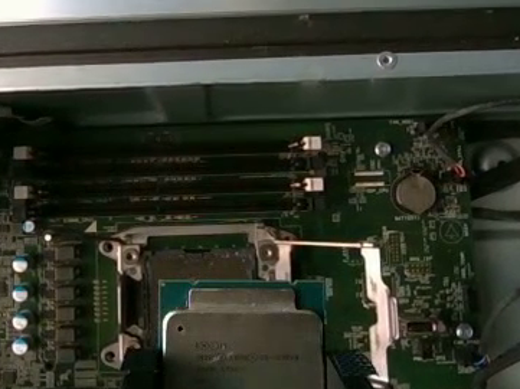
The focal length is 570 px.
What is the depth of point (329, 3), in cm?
32.7
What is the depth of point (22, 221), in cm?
28.9
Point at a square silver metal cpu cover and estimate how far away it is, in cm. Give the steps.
Pixel: (244, 353)
Edges: (164, 376), (323, 376)
Apparent size = 323 - 164 = 159 px
True size: about 4.0 cm
Distance from the camera = focal length * true size / apparent size = 570 * 4.0 / 159 = 14.3 cm
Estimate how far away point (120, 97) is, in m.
0.242
